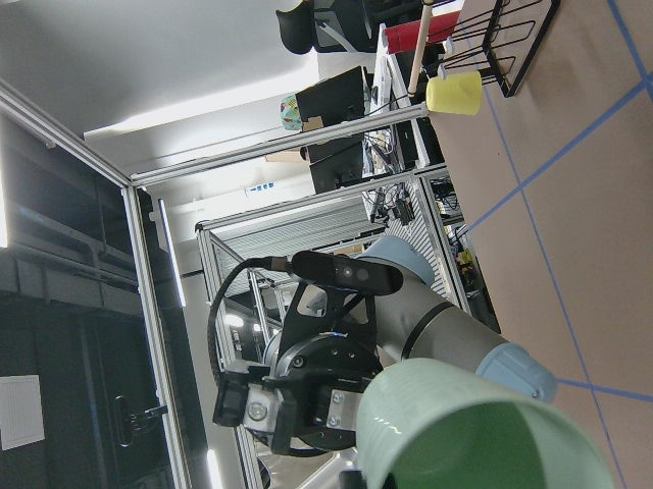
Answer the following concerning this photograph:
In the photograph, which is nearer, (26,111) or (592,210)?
(592,210)

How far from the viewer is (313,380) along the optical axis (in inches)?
12.21

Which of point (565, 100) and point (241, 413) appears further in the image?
point (565, 100)

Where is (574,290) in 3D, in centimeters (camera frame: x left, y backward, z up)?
(-45.1, -85.5, -8.8)

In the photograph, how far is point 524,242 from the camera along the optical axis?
1.011 meters

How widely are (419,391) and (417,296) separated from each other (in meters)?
0.236

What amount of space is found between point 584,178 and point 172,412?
115.4cm

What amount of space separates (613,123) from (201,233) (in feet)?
5.779

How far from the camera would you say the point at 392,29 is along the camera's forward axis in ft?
4.023

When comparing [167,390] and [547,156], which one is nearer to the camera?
[547,156]

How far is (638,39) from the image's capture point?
55.2cm

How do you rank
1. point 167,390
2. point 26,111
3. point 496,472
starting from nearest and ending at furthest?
point 496,472 < point 26,111 < point 167,390

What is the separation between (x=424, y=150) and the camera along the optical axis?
2.072 metres

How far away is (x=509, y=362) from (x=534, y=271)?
71.9cm

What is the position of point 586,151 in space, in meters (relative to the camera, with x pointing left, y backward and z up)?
(-0.392, -0.711, 0.138)

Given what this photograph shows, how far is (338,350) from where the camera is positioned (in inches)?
12.91

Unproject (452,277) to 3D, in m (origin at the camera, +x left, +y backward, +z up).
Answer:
(-0.499, -1.870, -0.140)

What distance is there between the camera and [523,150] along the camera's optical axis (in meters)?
0.905

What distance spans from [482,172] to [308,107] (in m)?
1.286

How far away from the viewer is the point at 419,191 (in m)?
1.988

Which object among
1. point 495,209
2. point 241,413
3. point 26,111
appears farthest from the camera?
point 495,209

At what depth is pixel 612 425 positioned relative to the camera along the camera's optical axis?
841 millimetres

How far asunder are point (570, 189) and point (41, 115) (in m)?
1.038
